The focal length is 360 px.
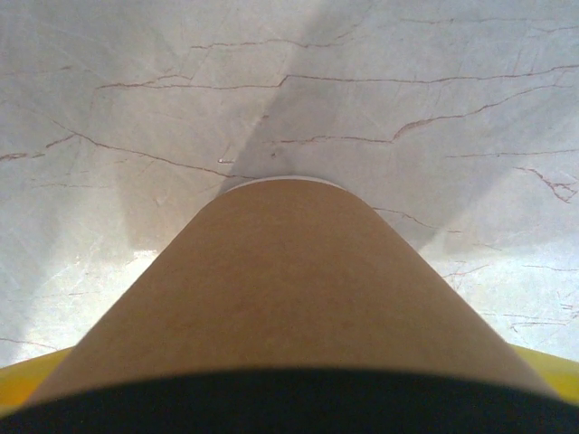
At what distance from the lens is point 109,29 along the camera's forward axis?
0.090m

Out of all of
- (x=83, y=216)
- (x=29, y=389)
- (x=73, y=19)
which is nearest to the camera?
(x=29, y=389)

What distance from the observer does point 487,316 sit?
4.89 inches

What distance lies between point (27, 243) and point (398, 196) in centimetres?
11.9

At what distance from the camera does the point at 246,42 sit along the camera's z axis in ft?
0.299

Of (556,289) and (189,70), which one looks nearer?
(189,70)

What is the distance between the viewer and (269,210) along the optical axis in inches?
3.13

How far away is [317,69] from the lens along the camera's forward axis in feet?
0.307

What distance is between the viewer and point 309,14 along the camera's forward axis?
89 mm

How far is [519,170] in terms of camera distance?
104 millimetres

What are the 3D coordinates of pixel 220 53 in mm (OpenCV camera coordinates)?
(-17, -43, 92)

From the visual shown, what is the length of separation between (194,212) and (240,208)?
3.1 centimetres

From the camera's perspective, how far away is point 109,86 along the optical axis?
0.313ft

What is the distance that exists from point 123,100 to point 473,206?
10.7cm

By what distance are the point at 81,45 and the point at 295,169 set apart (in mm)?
65

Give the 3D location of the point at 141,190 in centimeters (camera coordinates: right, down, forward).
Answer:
(-4.3, -0.8, 10.7)

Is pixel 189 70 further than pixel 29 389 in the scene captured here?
Yes

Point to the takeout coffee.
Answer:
[281, 289]
